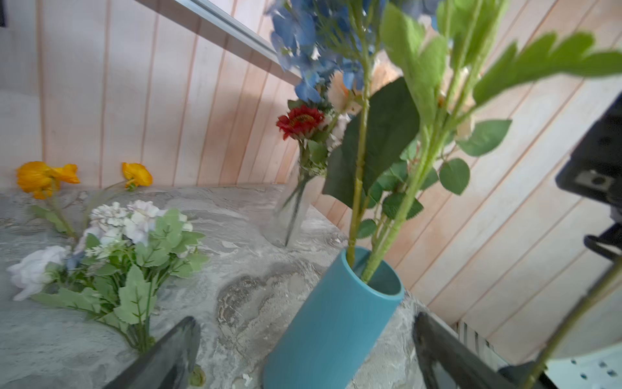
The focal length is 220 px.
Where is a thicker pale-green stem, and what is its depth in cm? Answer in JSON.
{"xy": [357, 212], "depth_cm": 22.4}
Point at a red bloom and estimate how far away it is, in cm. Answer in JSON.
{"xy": [303, 119], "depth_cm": 42.5}
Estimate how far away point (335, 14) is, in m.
0.191
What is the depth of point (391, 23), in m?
0.132
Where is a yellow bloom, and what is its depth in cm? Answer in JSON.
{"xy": [137, 174], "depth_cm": 48.7}
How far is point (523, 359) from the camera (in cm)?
57.4
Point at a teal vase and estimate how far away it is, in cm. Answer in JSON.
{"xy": [316, 358], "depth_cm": 22.9}
